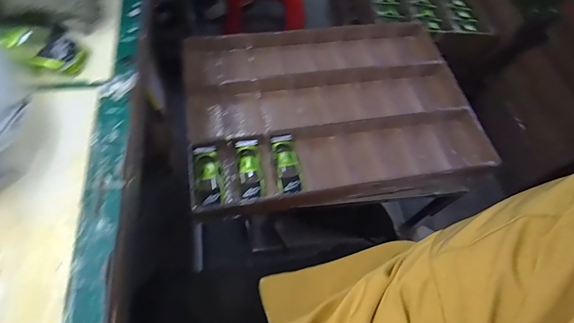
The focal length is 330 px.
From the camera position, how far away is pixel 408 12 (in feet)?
4.218

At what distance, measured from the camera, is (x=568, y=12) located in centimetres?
103.9

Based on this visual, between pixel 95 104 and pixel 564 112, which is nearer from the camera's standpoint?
pixel 95 104

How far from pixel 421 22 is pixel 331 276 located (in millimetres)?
1121

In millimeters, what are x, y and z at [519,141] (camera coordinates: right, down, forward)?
(891, -77, 1251)

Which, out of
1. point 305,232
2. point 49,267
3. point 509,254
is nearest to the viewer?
point 509,254

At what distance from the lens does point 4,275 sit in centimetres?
28.7

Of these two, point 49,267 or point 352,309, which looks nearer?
point 352,309

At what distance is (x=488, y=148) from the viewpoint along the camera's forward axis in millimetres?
733

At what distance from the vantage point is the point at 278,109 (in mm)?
783

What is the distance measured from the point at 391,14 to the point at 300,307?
3.908ft

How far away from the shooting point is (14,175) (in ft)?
1.112

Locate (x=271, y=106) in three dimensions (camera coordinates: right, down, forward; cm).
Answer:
(-3.7, -13.1, 78.0)

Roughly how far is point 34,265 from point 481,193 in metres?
1.397

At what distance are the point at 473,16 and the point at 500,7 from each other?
0.317ft

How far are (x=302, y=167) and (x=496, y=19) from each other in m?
1.094

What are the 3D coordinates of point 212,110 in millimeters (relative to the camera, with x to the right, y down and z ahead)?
(-180, -123, 788)

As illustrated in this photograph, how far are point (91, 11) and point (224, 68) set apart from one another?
0.409m

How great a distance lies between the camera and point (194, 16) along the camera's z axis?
1142mm

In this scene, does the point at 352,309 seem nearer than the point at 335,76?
Yes

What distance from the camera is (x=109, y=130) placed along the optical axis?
1.203 ft

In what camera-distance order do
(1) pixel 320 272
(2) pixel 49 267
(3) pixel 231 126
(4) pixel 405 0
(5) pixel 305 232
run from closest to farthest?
(2) pixel 49 267, (1) pixel 320 272, (3) pixel 231 126, (5) pixel 305 232, (4) pixel 405 0

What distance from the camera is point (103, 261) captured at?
30.1 cm
